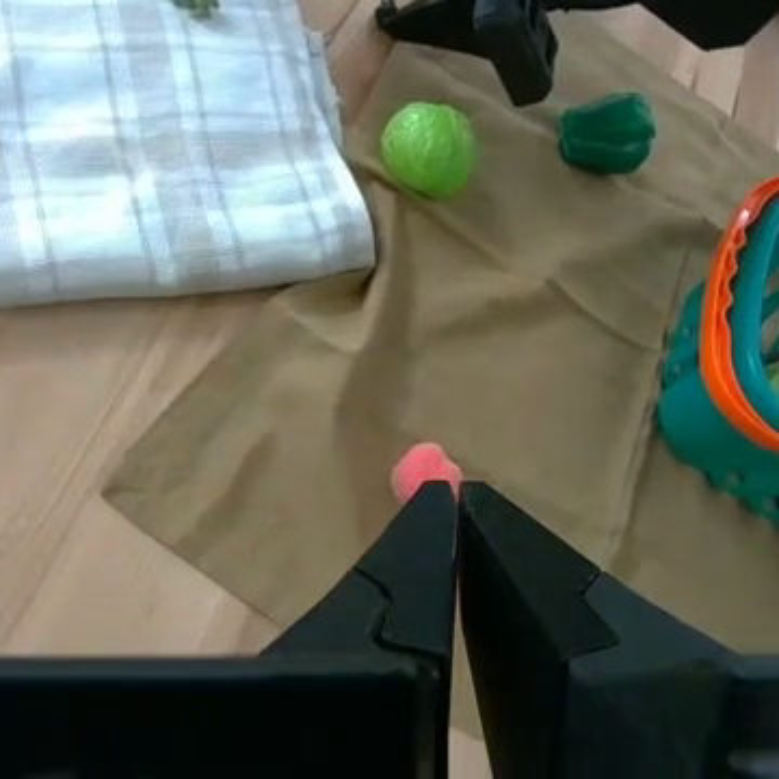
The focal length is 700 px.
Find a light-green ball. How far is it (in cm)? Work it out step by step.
Pixel: (429, 137)
Edges: (381, 150), (474, 150)
Span in pixels = 474 - 381 = 93 px
True span ~ 4.9 cm
Distance = focal length * true span / span in pixels = 700 * 4.9 / 93 = 36.9 cm
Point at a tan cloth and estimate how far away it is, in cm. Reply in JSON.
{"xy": [487, 349], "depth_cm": 37.3}
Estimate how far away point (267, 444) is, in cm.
31.4
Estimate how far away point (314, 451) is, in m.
0.31
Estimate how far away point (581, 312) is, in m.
0.40
